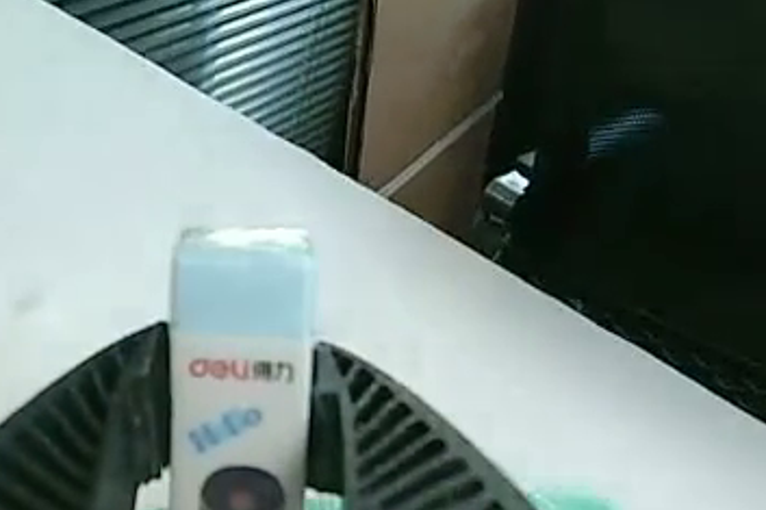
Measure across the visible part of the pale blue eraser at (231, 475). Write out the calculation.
True span ≈ 1.8 cm
Endpoints: (170, 475), (304, 477)
Apparent span = √((304 - 170)² + (477 - 475)²) = 134 px
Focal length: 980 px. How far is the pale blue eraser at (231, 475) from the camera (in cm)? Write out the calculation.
Distance = focal length × true span / apparent span = 980 × 1.8 / 134 = 13.2 cm
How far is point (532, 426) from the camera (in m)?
0.421
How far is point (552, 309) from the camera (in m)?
0.478
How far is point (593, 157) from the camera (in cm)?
61.8
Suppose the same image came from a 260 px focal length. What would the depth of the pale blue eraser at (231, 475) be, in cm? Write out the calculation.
Distance = focal length × true span / apparent span = 260 × 1.8 / 134 = 3.5 cm
